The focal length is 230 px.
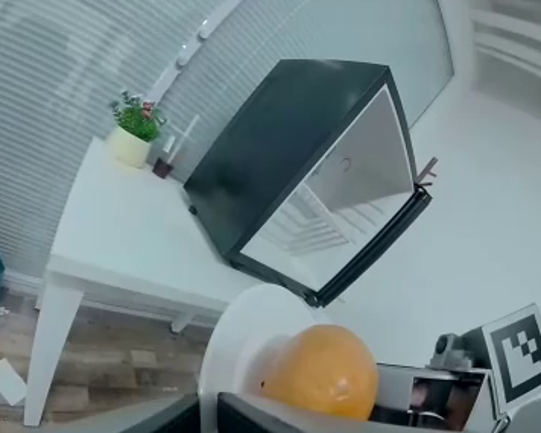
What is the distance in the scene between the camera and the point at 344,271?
691 millimetres

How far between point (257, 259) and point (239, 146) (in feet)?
0.88

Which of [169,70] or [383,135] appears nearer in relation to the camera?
[383,135]

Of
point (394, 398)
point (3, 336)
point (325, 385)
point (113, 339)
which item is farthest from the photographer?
point (113, 339)

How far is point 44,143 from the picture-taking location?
0.51 m

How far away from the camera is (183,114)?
28.43 inches

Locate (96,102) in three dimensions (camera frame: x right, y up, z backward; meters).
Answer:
(-0.484, 0.374, -0.555)

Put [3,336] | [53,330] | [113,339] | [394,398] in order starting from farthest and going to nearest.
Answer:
[113,339] > [3,336] > [53,330] > [394,398]

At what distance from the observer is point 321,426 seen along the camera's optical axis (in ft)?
0.20

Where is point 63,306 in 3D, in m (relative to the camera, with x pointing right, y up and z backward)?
(-0.253, -0.099, -0.193)

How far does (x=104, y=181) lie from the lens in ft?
1.21

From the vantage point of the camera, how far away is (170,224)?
429 mm

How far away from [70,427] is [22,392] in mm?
891

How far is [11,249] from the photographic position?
0.53 meters

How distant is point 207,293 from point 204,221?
0.763ft

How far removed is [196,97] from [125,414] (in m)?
0.83

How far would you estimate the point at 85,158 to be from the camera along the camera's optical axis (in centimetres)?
39.4

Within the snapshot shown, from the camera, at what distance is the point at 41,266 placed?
633 millimetres

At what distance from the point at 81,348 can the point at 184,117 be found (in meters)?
0.99

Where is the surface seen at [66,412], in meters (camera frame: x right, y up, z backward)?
(-0.660, -0.626, -0.376)

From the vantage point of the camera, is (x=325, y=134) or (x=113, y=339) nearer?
(x=325, y=134)

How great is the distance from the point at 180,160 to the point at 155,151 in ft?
0.27
